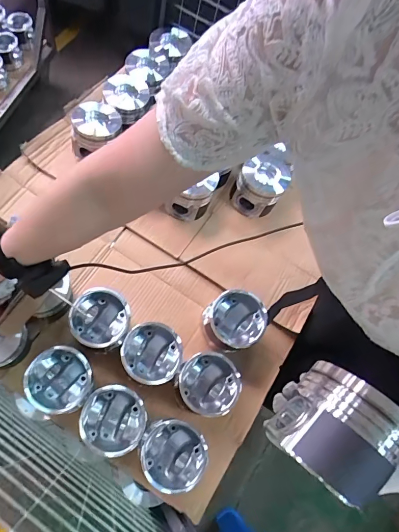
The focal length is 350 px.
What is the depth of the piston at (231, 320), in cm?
71.8
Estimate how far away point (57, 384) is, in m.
0.60
